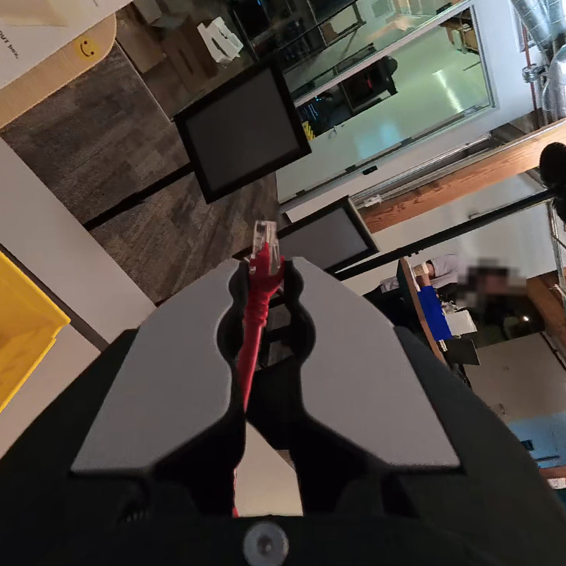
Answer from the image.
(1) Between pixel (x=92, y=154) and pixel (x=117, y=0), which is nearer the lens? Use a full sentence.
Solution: In the depth comparison of pixel (x=117, y=0) and pixel (x=92, y=154), the closer one is pixel (x=117, y=0).
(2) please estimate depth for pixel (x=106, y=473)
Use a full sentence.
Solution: From the look of it, pixel (x=106, y=473) is 2.4 inches from the camera.
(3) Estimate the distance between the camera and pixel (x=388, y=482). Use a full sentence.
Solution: The camera sees pixel (x=388, y=482) at a depth of 2.5 inches.
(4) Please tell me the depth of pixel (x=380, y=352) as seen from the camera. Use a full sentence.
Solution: The depth of pixel (x=380, y=352) is 3.5 inches.
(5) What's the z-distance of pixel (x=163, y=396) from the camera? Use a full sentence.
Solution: The camera is separated from pixel (x=163, y=396) by 3.0 inches.
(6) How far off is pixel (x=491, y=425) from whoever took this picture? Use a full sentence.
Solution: The estimated depth of pixel (x=491, y=425) from the camera is 2.8 inches.
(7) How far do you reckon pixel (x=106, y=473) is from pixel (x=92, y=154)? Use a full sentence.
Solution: The actual distance between pixel (x=106, y=473) and pixel (x=92, y=154) is close to 84.1 inches.
